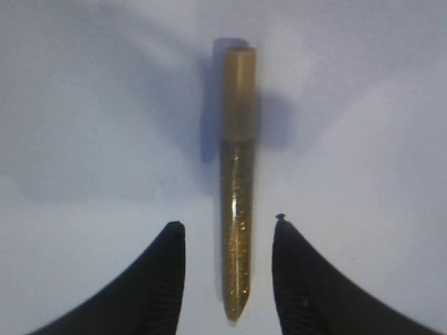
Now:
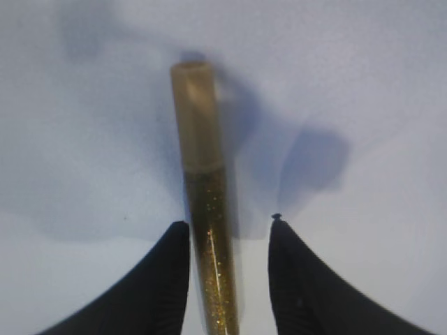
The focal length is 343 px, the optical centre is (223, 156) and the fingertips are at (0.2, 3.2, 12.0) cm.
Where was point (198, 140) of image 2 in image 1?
[237, 114]
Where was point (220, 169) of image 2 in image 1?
[251, 139]
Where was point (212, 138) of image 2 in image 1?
[249, 113]
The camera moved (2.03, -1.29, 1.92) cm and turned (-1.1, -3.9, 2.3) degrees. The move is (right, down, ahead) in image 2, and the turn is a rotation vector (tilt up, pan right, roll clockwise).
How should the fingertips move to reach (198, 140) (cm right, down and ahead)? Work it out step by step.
Match in image 1: (237, 114)
Lens distortion: small
With the camera's turn undone = (237, 114) rotated by (1.1, 3.9, -2.3) degrees = (259, 106)
Parallax in x = 259 - 198 = 61 px
Pixels from centre = 259 - 223 = 36 px
Depth = (focal length * move right - pixels from centre * move ahead) / parallax = (343 * 2.03 - 36 * 1.92) / 61 = (696.29 - 69.12) / 61 = 627.17 / 61 = 10.3 cm
Right of the camera = (x - centre x) * depth / focal length = (198 - 223) * 10.3 / 343 = -0.8 cm
Down from the camera = (y - centre y) * depth / focal length = (140 - 156) * 10.3 / 343 = -0.5 cm
Offset = (right, down, depth) - fingertips = (-0.8, -0.5, 10.3) - (0.2, 3.2, 12.0) = (-1.0, -3.7, -1.7) cm
Would the fingertips close on that exact spot? no
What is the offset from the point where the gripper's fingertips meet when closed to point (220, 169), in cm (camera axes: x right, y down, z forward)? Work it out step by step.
Match in image 1: (251, 139)
Lens distortion: small
With the camera's turn undone = (251, 139) rotated by (1.1, 3.9, -2.3) degrees = (274, 131)
Parallax in x = 274 - 220 = 54 px
Pixels from centre = 274 - 223 = 51 px
Depth = (focal length * move right - pixels from centre * move ahead) / parallax = (343 * 2.03 - 51 * 1.92) / 54 = (696.29 - 97.92) / 54 = 598.37 / 54 = 11.1 cm
Right of the camera = (x - centre x) * depth / focal length = (220 - 223) * 11.1 / 343 = -0.1 cm
Down from the camera = (y - centre y) * depth / focal length = (169 - 156) * 11.1 / 343 = 0.4 cm
Offset = (right, down, depth) - fingertips = (-0.1, 0.4, 11.1) - (0.2, 3.2, 12.0) = (-0.3, -2.8, -0.9) cm
Would the fingertips close on that exact spot? no
